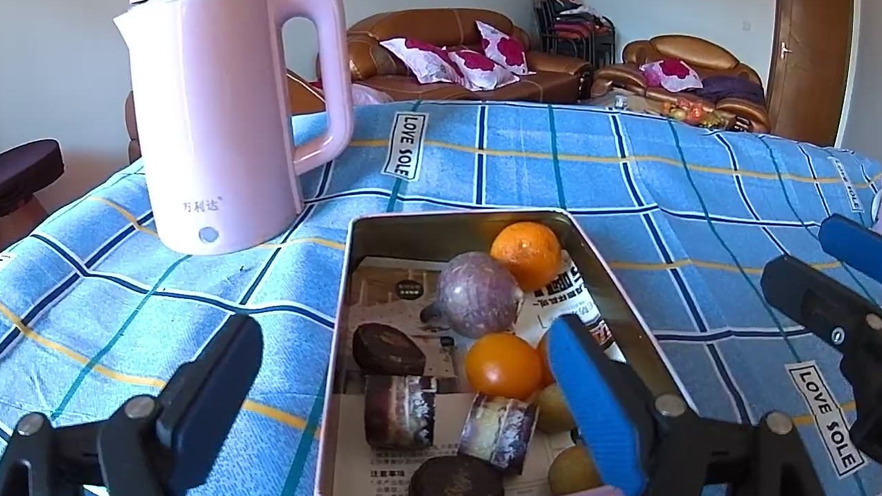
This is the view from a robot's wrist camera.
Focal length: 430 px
**Question:** Teleop here, how wide is the purple passion fruit so I can set the jaws, in inches?
**Answer:** 1.8

**Question:** Which has more distance from the camera: the purple passion fruit or the blue plaid cloth?
**Answer:** blue plaid cloth

